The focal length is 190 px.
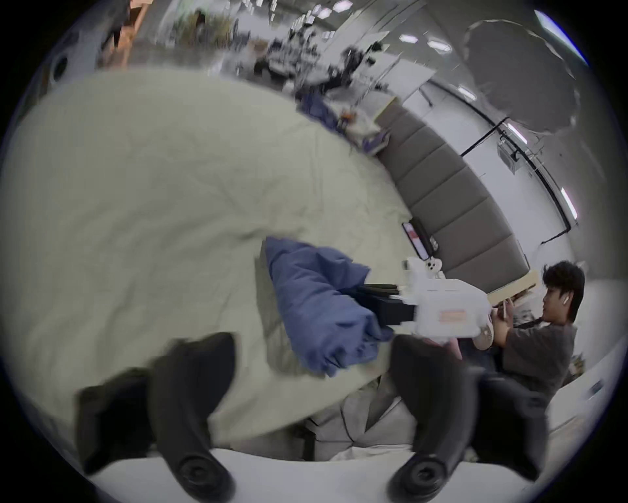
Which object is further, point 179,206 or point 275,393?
point 179,206

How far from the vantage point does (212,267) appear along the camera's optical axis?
0.636ft

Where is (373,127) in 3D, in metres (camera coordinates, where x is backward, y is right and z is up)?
(-0.806, 0.311, 0.659)

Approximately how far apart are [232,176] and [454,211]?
2.502ft

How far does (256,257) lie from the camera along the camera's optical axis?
0.772 ft

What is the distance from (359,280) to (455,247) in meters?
0.57

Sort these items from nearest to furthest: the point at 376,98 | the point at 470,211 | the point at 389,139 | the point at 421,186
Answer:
the point at 470,211 → the point at 421,186 → the point at 389,139 → the point at 376,98

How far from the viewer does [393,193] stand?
731 mm

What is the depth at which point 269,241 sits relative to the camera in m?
0.25

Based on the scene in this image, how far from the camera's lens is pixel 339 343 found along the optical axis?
0.15 metres

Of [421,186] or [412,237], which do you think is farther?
[421,186]

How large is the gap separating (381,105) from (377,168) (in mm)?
2394

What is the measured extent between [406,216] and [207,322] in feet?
2.43

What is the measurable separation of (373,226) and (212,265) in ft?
1.31

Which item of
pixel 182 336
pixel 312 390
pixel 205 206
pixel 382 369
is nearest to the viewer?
pixel 182 336

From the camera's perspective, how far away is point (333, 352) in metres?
0.15

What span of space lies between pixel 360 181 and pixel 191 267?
1.817 ft

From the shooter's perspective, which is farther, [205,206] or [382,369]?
[382,369]

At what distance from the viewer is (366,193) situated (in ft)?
1.82

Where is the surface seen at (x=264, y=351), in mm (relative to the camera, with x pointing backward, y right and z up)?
(-182, -55, -110)

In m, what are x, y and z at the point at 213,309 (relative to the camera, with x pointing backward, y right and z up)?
(-0.172, -0.107, -0.061)

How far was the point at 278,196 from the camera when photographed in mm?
319

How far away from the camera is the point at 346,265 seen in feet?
0.84
